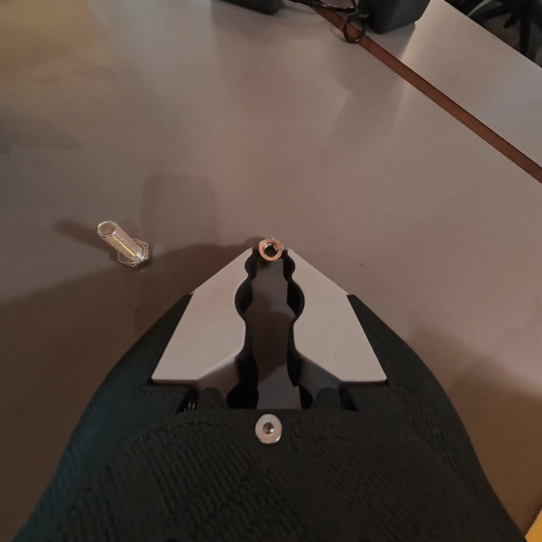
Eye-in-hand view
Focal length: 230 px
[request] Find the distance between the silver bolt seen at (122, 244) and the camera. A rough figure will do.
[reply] 0.12 meters.
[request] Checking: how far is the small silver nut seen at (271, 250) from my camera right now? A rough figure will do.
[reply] 0.16 meters.
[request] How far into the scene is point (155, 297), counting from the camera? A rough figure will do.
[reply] 0.14 meters.
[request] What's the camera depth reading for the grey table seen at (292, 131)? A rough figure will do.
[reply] 0.19 meters.
